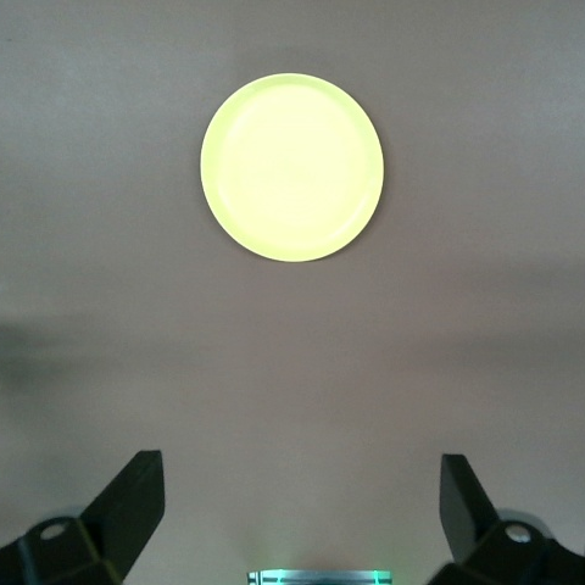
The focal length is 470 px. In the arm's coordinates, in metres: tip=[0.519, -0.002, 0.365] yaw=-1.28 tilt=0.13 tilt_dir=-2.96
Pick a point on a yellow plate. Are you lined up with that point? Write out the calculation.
Yellow plate: pixel (293, 166)
Spot straight below the gripper: (329, 267)
Gap right in the image ≈ -0.036 m
Gap up in the image ≈ 0.108 m
Image right, in the arm's axes = (cos(yaw), sin(yaw)) = (cos(-1.28), sin(-1.28)) = (0.287, -0.958)
Image up, in the arm's axes = (-sin(yaw), cos(yaw)) = (0.958, 0.287)
Move = gap right × image right + gap up × image up = -0.036 × (0.287, -0.958) + 0.108 × (0.958, 0.287) = (0.093, 0.065) m
Goal = tip + move = (0.519, -0.002) + (0.093, 0.065) = (0.612, 0.063) m
Distance to move = √(0.093² + 0.065²) = 0.113 m
Lined up (within 0.02 m)? 0.113 ≥ 0.02, so no
